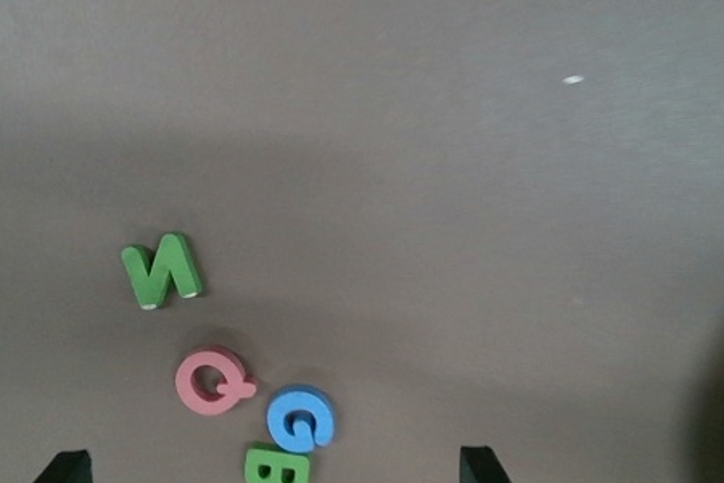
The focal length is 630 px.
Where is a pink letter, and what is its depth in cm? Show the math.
Location: (237, 387)
Opposite edges: (180, 398), (242, 363)
Span in pixels = sqrt((242 - 180)^2 + (398 - 363)^2) = 71 px
Real span ≈ 3.6 cm
Depth = focal length * real span / span in pixels = 630 * 3.6 / 71 = 31.9 cm
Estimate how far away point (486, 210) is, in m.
0.280
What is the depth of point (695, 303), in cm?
27.6
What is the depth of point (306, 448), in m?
0.300
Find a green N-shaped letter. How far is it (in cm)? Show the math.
Location: (150, 274)
Opposite edges: (131, 281), (194, 261)
Span in pixels = sqrt((194 - 131)^2 + (281 - 261)^2) = 66 px
Real span ≈ 3.3 cm
Depth = focal length * real span / span in pixels = 630 * 3.3 / 66 = 31.5 cm
